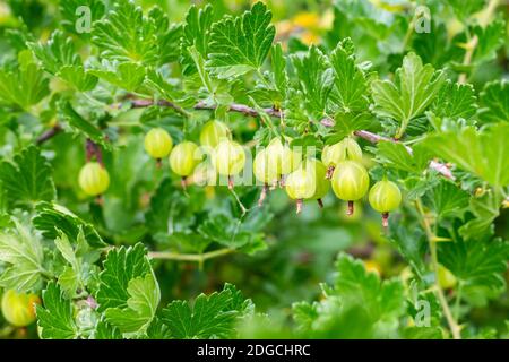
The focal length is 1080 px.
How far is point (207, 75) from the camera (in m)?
0.49
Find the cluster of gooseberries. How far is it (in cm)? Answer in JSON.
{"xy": [267, 167], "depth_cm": 48.2}
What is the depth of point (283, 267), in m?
0.73
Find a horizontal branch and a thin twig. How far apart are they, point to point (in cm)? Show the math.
Horizontal branch: pixel (277, 113), depth: about 50.0 cm
Thin twig: pixel (190, 256), depth: about 61.0 cm
Difference in the image plane: about 8.7 cm
Depth difference = 61.0 - 50.0 = 11.0 cm
Straight-line distance = sqrt(difference in the image plane^2 + depth difference^2) = sqrt(8.7^2 + 11.0^2) = 14.0 cm
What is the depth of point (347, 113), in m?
0.47
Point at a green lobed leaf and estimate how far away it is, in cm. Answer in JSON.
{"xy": [354, 306], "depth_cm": 40.4}
